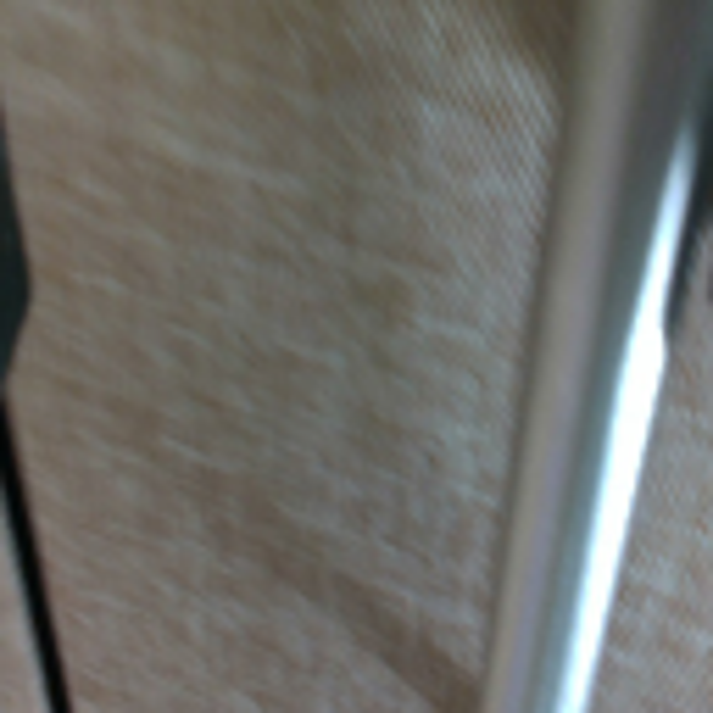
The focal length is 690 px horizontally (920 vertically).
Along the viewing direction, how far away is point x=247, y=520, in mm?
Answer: about 120mm
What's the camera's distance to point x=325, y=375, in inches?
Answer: about 4.0in
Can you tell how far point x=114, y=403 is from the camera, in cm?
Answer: about 12.0cm
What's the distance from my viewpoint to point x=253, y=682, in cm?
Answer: about 13.8cm
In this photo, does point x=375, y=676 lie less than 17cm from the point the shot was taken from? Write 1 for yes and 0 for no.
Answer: 1
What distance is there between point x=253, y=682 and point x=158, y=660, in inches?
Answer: about 0.9in
